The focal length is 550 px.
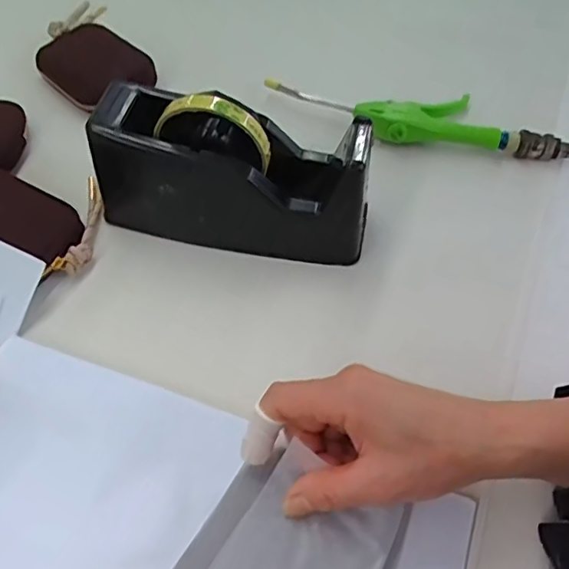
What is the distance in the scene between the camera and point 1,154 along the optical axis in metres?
0.460

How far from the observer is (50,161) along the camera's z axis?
467 mm

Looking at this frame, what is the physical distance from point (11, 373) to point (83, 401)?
0.180 feet

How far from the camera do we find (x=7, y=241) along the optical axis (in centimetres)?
38.6

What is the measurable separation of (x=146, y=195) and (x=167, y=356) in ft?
0.382

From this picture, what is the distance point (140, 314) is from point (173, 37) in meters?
0.495

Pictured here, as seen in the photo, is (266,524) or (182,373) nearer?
(266,524)

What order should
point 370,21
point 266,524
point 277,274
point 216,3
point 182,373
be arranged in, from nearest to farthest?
1. point 266,524
2. point 182,373
3. point 277,274
4. point 370,21
5. point 216,3

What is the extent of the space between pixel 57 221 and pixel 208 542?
0.836 feet

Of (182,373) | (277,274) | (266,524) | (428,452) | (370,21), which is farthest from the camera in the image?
(370,21)

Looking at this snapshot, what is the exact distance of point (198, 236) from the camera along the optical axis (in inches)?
16.41

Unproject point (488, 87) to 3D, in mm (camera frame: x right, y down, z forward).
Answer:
(221, -215, 595)

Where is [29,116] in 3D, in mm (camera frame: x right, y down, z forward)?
(-230, -151, 494)

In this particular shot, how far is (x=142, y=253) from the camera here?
16.57 inches

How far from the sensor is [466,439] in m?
0.266

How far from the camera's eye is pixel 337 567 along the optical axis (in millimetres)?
280

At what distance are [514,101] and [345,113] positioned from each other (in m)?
0.248

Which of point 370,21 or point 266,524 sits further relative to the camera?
point 370,21

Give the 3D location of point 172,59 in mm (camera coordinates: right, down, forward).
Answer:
(-159, -319, 777)

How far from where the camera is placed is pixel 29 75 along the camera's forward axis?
1.743 ft

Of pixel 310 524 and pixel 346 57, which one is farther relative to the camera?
pixel 346 57

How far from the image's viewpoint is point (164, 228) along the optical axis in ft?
1.377

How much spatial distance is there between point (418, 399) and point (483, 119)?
20.55 inches
